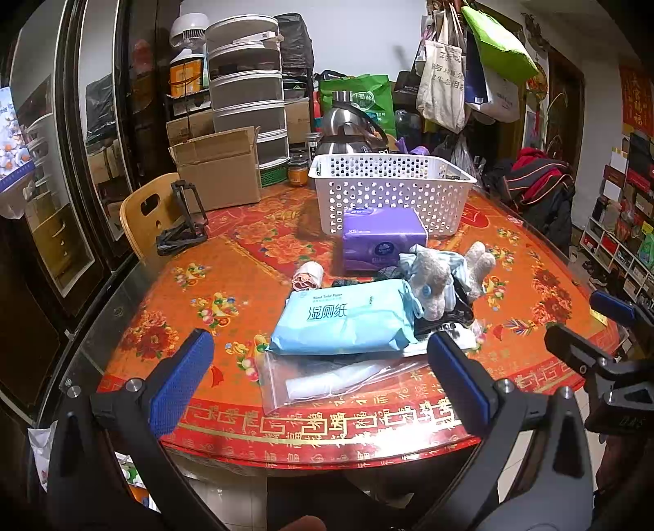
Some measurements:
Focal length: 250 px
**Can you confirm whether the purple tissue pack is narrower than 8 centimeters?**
Nope

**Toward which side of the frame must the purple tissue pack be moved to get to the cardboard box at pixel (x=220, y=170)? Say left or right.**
Left

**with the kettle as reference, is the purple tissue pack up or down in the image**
Down

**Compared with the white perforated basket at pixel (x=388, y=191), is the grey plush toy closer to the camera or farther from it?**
Closer

